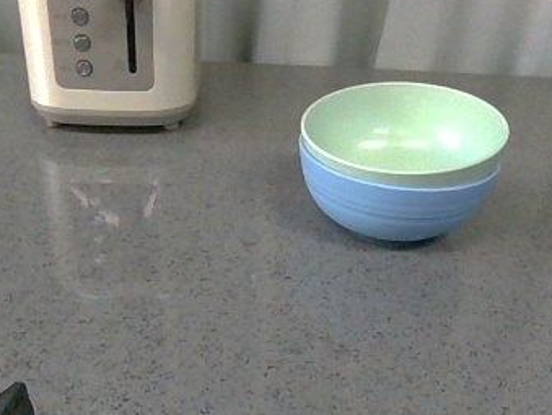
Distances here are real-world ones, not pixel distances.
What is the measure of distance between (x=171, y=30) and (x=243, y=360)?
0.327 metres

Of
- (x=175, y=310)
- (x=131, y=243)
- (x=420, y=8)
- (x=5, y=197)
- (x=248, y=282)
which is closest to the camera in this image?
(x=175, y=310)

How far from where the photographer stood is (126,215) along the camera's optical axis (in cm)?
45.9

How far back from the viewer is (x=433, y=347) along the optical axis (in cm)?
34.7

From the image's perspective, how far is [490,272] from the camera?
42.0cm

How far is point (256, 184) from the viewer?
0.518m

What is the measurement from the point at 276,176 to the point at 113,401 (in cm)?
27.7

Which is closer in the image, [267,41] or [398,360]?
[398,360]

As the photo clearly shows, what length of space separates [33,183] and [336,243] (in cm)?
24.1

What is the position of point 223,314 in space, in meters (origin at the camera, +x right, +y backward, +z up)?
(-0.029, -0.361, -0.061)

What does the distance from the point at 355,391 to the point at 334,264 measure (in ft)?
0.381

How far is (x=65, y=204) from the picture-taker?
0.470m

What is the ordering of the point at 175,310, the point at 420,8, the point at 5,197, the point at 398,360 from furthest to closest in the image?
the point at 420,8, the point at 5,197, the point at 175,310, the point at 398,360

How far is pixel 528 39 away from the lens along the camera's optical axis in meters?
0.817

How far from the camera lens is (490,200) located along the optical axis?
51.7cm

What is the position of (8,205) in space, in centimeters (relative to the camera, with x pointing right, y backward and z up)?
(-19.5, -46.4, 0.1)

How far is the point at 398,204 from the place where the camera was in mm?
404

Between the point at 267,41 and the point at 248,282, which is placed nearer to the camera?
the point at 248,282

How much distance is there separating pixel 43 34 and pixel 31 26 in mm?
12

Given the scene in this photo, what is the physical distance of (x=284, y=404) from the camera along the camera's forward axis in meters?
0.299

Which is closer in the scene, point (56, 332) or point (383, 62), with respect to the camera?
point (56, 332)

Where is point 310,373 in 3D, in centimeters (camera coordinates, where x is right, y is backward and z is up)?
(1.7, -32.0, -8.3)

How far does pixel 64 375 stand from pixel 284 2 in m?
0.597
